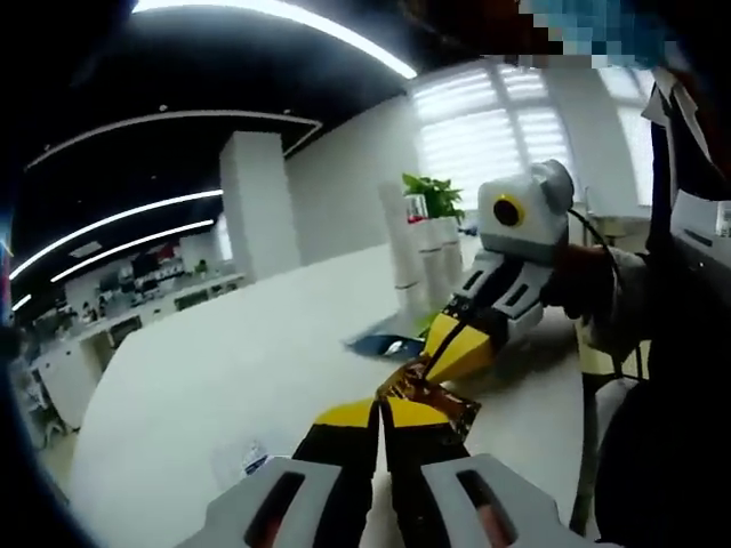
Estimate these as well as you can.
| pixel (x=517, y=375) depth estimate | 159 millimeters |
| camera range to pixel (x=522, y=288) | 158 millimeters |
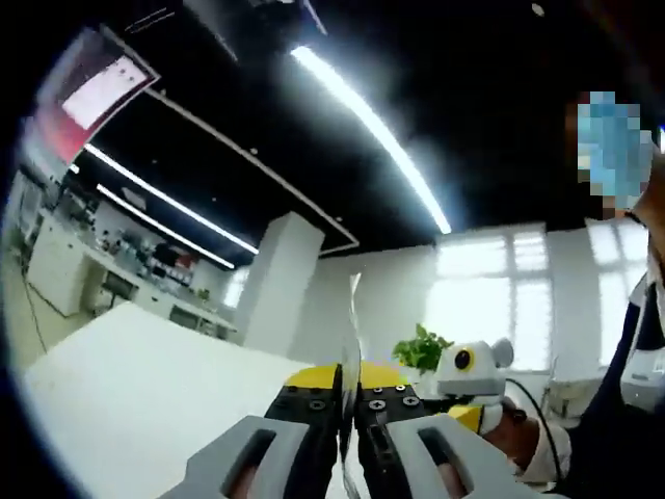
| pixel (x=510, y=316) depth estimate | 1906 millimeters |
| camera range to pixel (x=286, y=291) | 2947 millimeters |
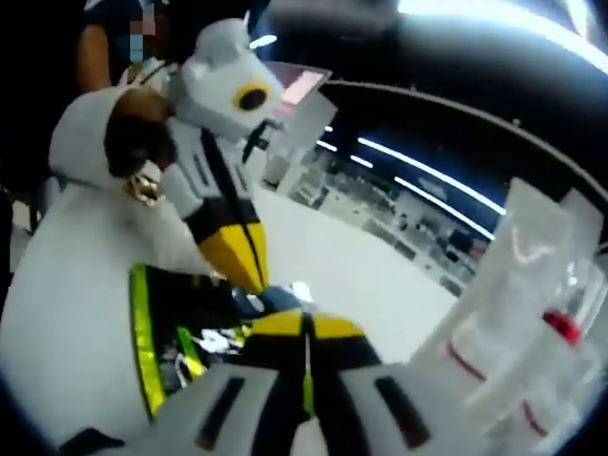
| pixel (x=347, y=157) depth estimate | 5032 millimeters |
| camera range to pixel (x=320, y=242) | 438 millimeters |
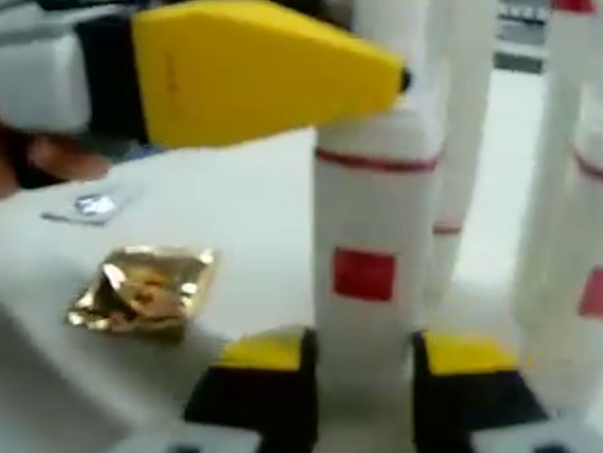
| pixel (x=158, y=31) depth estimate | 64 millimeters |
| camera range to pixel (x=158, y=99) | 72 millimeters |
